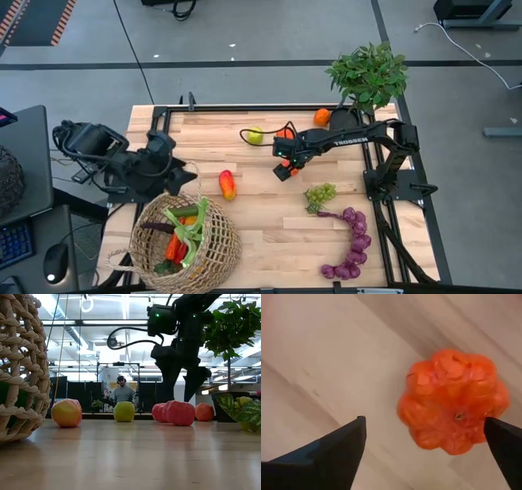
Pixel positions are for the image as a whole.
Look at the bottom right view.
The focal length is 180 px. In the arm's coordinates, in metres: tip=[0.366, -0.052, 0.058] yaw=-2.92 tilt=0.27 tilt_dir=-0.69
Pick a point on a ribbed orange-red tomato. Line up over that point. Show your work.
Ribbed orange-red tomato: at (453, 409)
Where the gripper would land: (428, 421)
Gap right in the image ≈ 0.016 m
Gap up in the image ≈ 0.008 m
Image right, in the arm's axes = (cos(yaw), sin(yaw)) = (cos(-2.92), sin(-2.92)) = (-0.976, -0.220)
Image up, in the arm's axes = (-sin(yaw), cos(yaw)) = (0.220, -0.976)
Move = gap right · image right + gap up · image up = 0.016 · (-0.976, -0.220) + 0.008 · (0.220, -0.976) = (-0.014, -0.011) m
Target = tip + move = (0.366, -0.052) + (-0.014, -0.011) = (0.352, -0.063) m
Distance to move = √((-0.014)² + (-0.011)²) = 0.018 m
Lined up already (within 0.02 m)? 0.018 < 0.02, so yes
